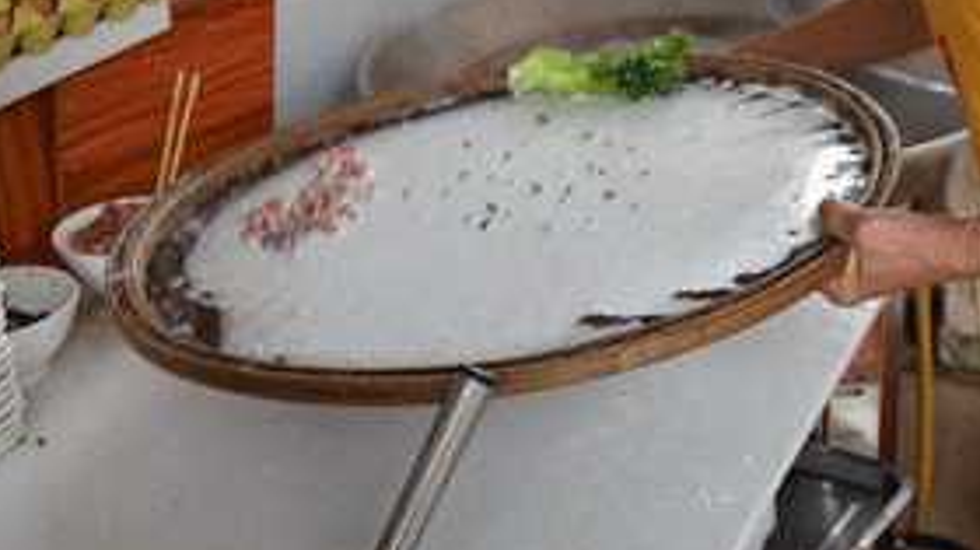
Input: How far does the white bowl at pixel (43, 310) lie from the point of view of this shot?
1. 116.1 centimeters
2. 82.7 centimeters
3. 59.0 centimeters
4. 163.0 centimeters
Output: 4
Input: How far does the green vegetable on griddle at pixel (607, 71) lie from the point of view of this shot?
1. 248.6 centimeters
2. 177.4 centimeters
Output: 2
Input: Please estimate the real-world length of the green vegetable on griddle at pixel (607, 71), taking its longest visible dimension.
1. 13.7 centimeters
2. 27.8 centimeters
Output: 1
